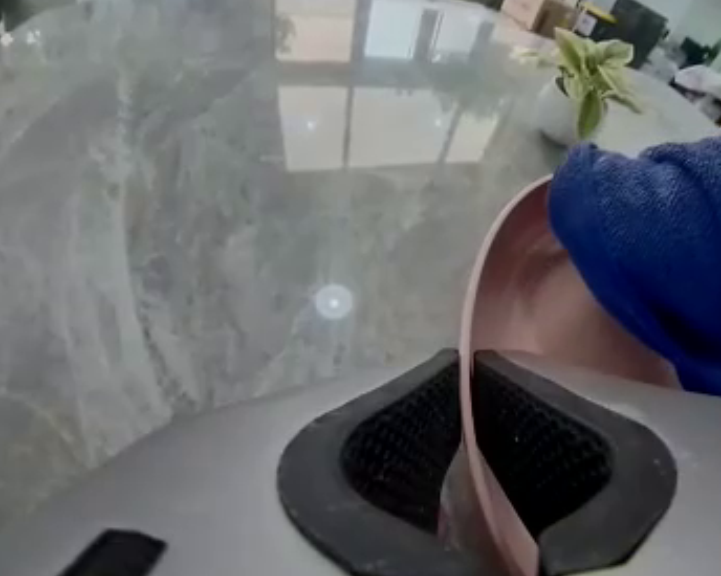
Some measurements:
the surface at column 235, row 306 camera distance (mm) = 130
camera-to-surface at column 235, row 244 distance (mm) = 142
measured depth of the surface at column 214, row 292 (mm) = 132
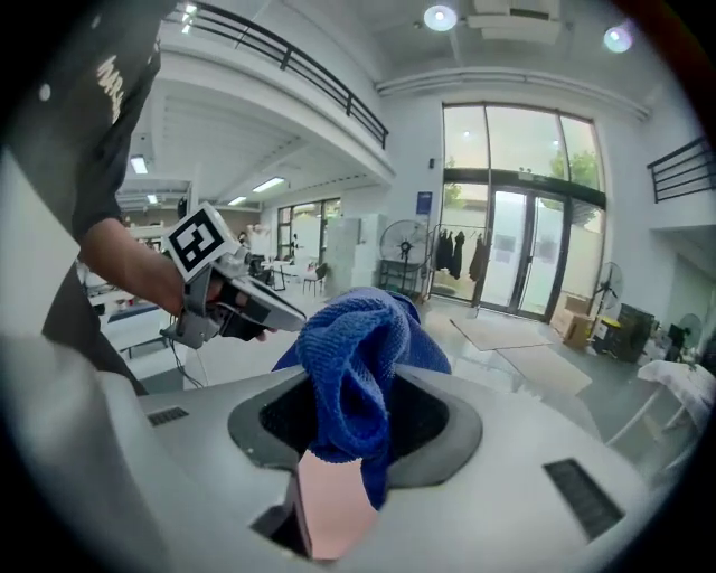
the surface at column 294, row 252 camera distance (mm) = 5388
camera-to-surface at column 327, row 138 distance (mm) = 1684
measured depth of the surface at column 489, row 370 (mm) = 1271
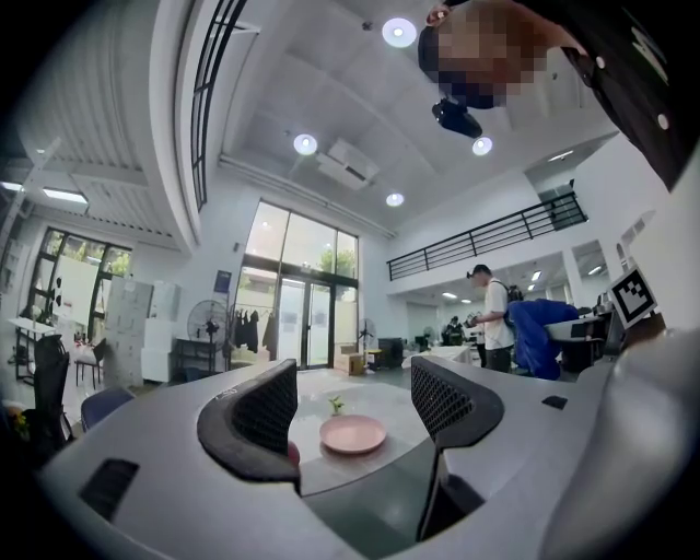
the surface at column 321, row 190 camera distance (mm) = 4793
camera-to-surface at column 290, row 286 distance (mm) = 4024
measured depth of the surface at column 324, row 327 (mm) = 4341
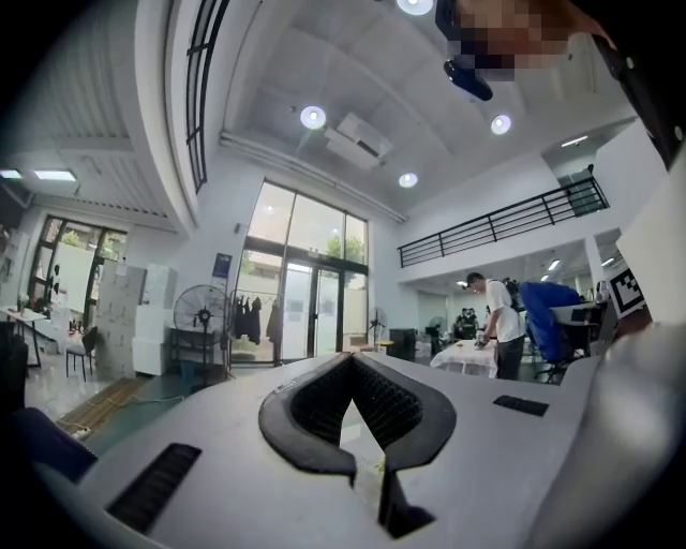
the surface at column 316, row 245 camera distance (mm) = 4090
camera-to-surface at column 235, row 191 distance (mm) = 2862
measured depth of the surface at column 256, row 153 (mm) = 2928
